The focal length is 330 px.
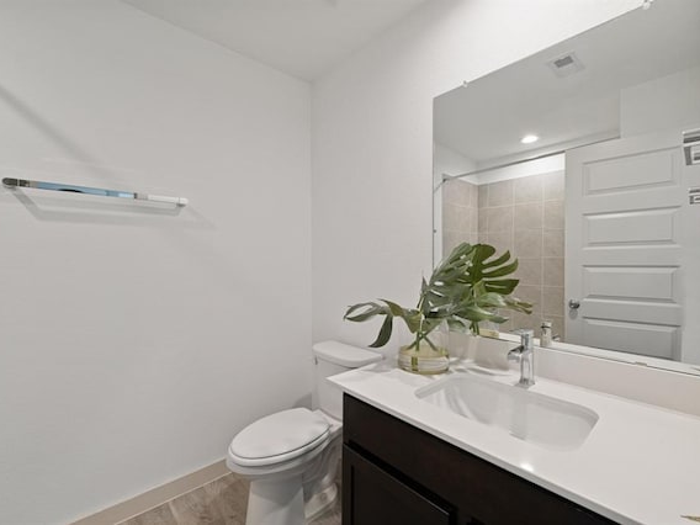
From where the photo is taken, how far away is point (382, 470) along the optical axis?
3.25 feet

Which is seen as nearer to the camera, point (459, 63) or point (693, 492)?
point (693, 492)

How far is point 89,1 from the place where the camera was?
4.87 ft

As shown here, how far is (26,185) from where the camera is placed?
1308mm

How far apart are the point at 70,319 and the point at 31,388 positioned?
29 centimetres

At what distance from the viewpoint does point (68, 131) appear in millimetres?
1461

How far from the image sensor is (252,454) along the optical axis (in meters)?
1.29

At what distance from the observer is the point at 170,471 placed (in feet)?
5.57

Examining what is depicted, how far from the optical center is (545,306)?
3.80ft

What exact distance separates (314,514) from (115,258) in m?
1.50

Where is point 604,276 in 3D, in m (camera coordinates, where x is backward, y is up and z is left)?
(-1.03, -0.05, -0.81)

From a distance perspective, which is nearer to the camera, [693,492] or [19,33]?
[693,492]

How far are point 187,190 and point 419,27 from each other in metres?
1.38

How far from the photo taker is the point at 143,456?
163 cm

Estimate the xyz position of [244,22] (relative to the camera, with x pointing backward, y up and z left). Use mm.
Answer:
(-1673, 1193, 520)

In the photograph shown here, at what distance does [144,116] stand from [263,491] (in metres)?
1.77

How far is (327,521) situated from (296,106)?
7.54 feet

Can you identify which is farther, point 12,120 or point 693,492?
point 12,120

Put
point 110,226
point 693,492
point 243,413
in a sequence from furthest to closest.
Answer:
point 243,413
point 110,226
point 693,492

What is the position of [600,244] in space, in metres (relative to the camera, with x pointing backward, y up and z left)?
(-1.04, 0.06, -0.80)

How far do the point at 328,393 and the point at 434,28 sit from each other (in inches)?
70.1

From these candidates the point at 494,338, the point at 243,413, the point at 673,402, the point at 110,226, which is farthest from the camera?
the point at 243,413

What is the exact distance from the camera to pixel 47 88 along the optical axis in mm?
1412
